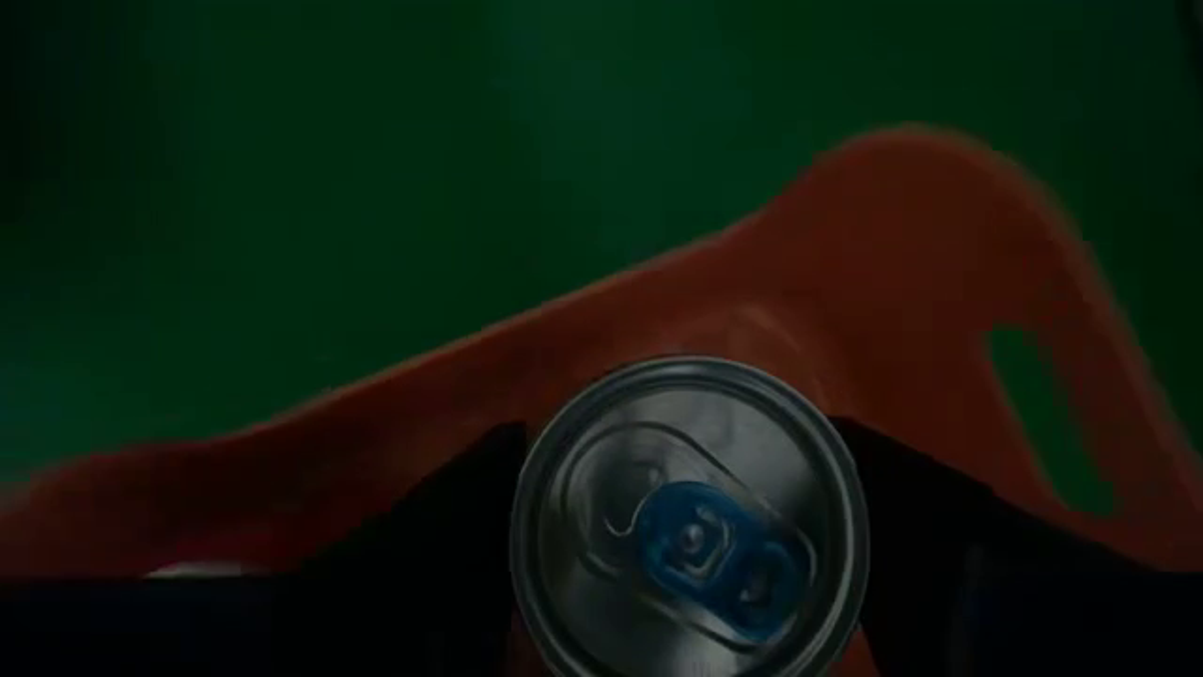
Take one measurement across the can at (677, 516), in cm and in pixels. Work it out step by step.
Physical size ≈ 4.9 cm
Edges: (512, 516), (865, 516)
Size in the image = 865 - 512 = 353 px
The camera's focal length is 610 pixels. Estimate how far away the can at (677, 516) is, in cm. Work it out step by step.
Depth = focal length · physical size / size in the image = 610 · 4.9 / 353 = 8.5 cm
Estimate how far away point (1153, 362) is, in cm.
26.8
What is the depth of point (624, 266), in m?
0.26
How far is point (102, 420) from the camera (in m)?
0.24
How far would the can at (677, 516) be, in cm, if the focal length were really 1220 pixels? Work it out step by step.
Depth = focal length · physical size / size in the image = 1220 · 4.9 / 353 = 16.9 cm
